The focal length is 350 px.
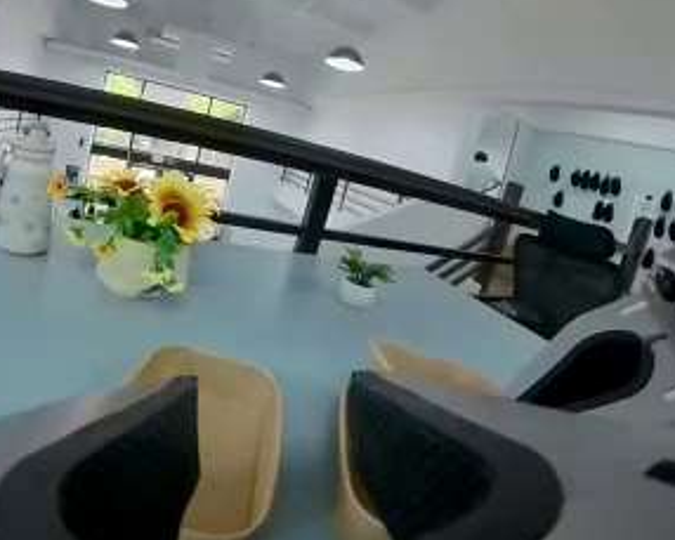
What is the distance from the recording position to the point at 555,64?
3527mm

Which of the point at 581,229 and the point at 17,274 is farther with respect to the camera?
the point at 581,229

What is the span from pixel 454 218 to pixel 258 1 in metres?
4.021

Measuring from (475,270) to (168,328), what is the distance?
13.120 ft

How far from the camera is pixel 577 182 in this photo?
4.818m

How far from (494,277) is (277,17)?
468.3cm

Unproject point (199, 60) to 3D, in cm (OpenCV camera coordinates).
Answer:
(-220.9, -343.0, 490.5)

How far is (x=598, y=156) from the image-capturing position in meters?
4.549

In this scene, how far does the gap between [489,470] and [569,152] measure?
620.6 centimetres

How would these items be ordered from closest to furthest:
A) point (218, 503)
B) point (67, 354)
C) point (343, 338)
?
point (218, 503), point (67, 354), point (343, 338)

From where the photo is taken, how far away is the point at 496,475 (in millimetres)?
54

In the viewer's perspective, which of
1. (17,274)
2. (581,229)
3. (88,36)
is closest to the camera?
(17,274)

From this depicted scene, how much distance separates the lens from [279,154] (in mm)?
804

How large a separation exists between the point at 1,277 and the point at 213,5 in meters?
5.577

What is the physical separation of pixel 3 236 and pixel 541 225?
1.770 meters

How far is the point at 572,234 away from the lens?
4.773 feet

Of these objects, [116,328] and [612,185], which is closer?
[116,328]

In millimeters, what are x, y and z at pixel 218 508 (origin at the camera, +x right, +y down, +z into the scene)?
(-73, 162, 214)

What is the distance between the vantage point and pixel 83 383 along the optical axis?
0.264 metres

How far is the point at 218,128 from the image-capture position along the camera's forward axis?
708mm

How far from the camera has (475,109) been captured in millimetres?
4692

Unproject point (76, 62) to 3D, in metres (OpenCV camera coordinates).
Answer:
(-4.230, -3.323, 4.244)

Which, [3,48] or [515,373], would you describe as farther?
[3,48]
